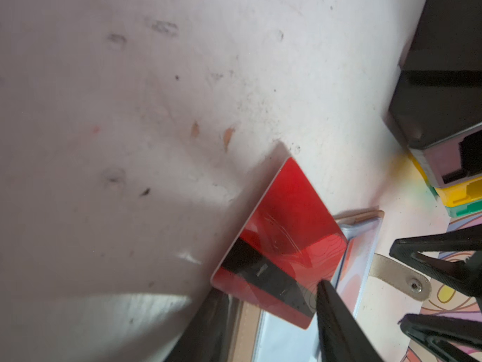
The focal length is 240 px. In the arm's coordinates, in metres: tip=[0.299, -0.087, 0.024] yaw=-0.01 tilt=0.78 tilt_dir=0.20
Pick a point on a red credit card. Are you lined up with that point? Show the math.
Red credit card: pixel (287, 250)
Spot straight below the gripper: (256, 285)
Error right in the image ≈ 0.018 m
Error up in the image ≈ 0.007 m
Image right, in the arm's axes = (cos(yaw), sin(yaw)) = (cos(-0.01), sin(-0.01)) = (1.000, -0.010)
Image up, in the arm's axes = (-sin(yaw), cos(yaw)) = (0.010, 1.000)
Move = error right × image right + error up × image up = 0.018 × (1.000, -0.010) + 0.007 × (0.010, 1.000) = (0.018, 0.007) m
New position = tip + move = (0.299, -0.087) + (0.018, 0.007) = (0.317, -0.080) m
Distance to move = √(0.018² + 0.007²) = 0.019 m
Lined up (within 0.02 m)? 0.019 < 0.02, so yes
